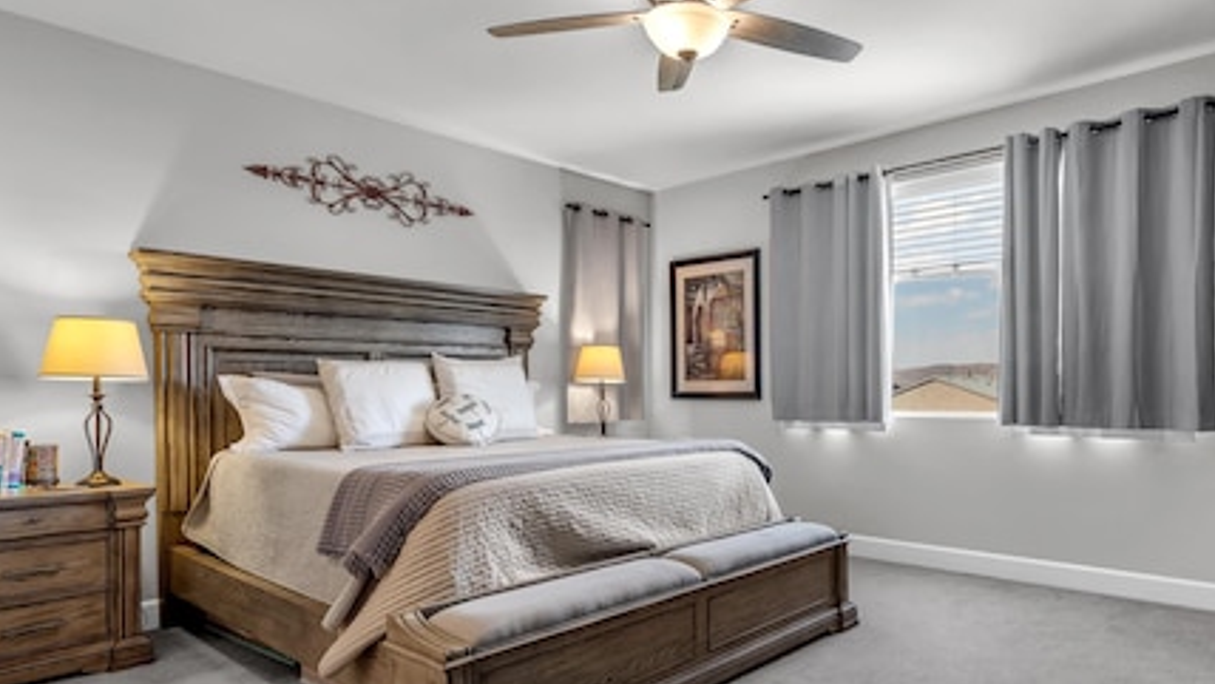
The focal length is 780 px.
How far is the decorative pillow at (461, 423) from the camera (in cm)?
371.7
